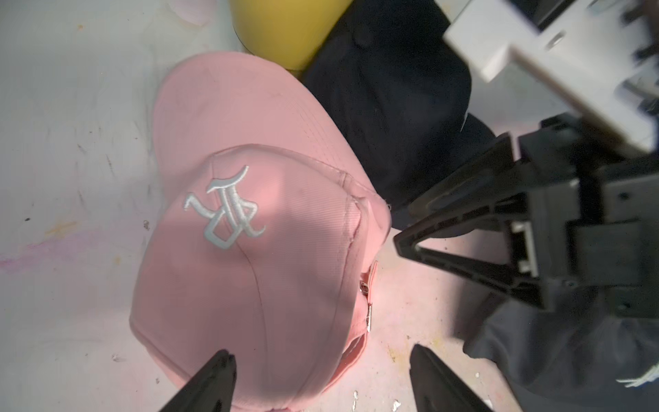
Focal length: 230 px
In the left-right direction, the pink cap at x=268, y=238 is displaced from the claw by 3.2 centimeters left.
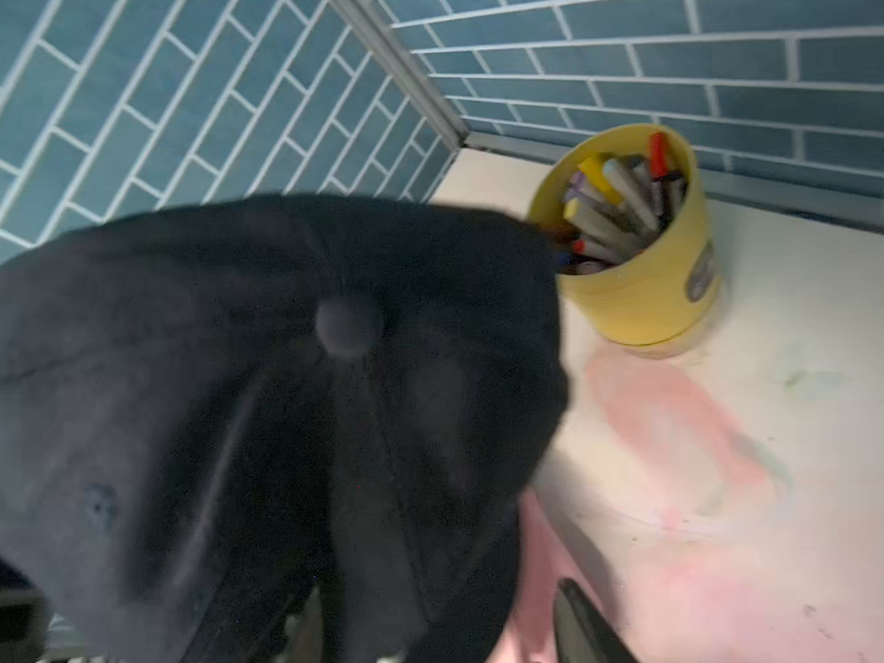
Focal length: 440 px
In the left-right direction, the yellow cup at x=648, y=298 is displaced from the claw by 15.3 centimeters right.
